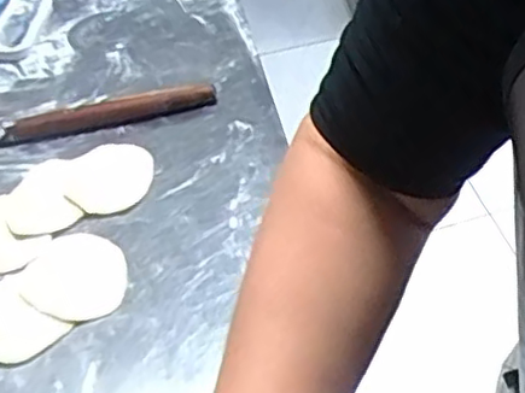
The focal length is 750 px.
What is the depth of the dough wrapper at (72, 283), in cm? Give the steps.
Edges: (16, 276), (128, 276)
Actual size ~ 10.7 cm
Size in pixels = 128 - 16 = 112 px
Distance from the camera = focal length * actual size / size in pixels = 750 * 10.7 / 112 = 71.7 cm
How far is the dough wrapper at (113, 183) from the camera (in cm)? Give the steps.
Edges: (62, 179), (153, 179)
Actual size ~ 9.9 cm
Size in pixels = 153 - 62 = 91 px
Distance from the camera = focal length * actual size / size in pixels = 750 * 9.9 / 91 = 81.6 cm
